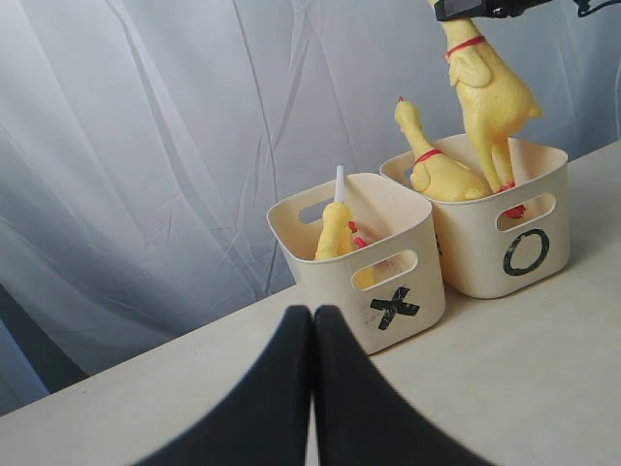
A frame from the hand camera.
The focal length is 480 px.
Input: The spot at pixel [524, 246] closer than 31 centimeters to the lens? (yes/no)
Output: no
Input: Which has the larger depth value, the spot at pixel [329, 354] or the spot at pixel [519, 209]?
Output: the spot at pixel [519, 209]
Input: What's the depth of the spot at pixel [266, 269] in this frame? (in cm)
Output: 92.2 centimeters
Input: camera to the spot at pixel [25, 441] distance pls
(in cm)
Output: 61.8 centimeters
